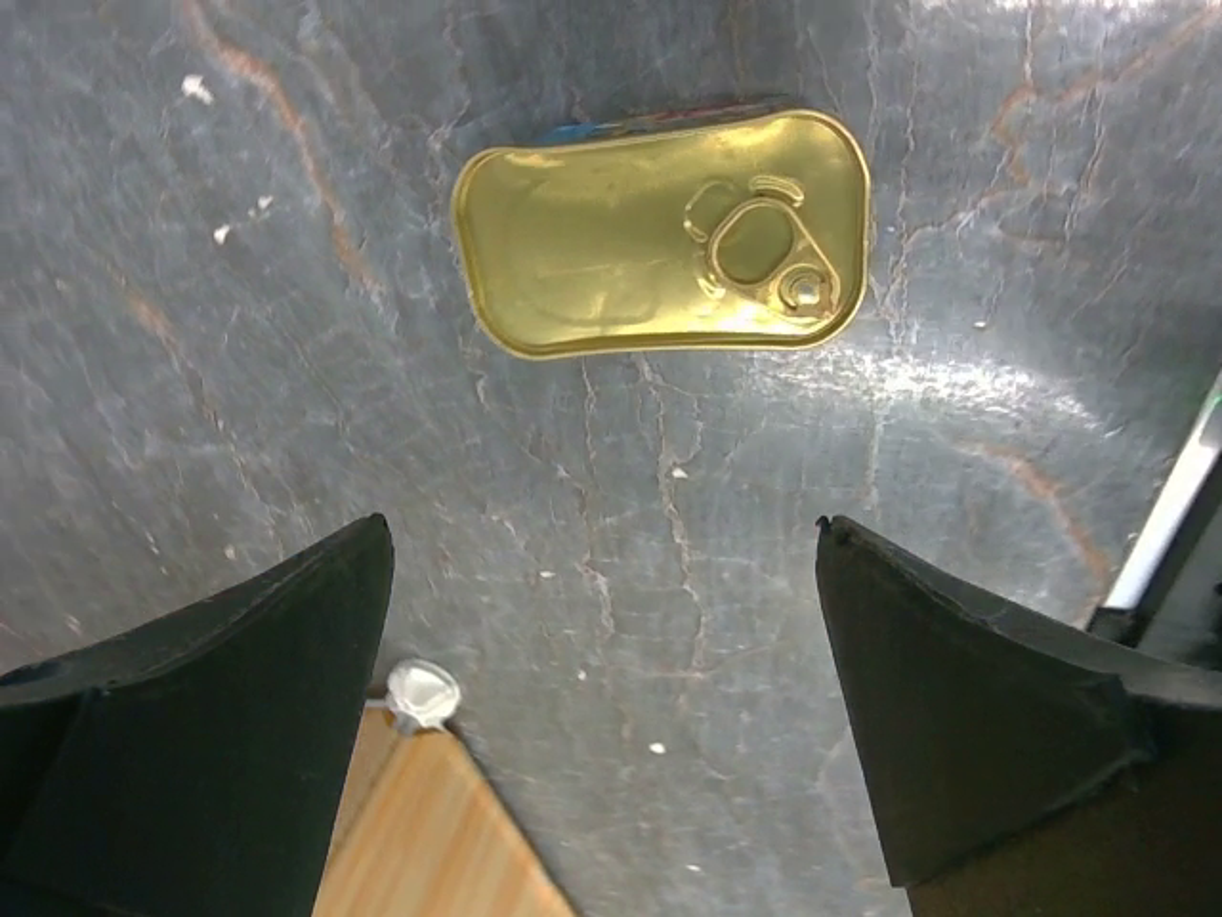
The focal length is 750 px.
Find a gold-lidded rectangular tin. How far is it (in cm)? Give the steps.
Position in the image: (701, 234)
Edges: (460, 241), (868, 223)
Size in pixels = √((868 − 460)² + (241 − 223)²) = 408 px
True size ≈ 9.9 cm
Distance = focal length × true size ÷ size in pixels = 750 × 9.9 ÷ 408 = 18.2 cm
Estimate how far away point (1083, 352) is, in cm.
21.8
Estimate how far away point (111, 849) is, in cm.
6.8
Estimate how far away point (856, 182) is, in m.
0.164
